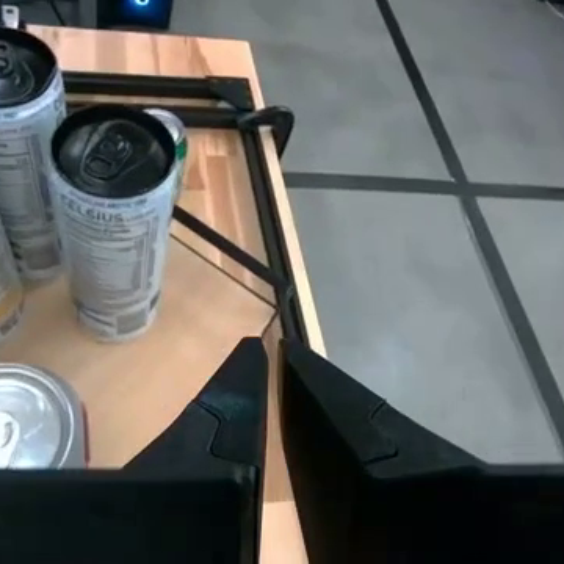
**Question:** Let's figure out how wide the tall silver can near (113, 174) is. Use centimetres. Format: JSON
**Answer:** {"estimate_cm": 5.0}

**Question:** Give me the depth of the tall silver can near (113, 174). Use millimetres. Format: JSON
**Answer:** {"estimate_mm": 212}

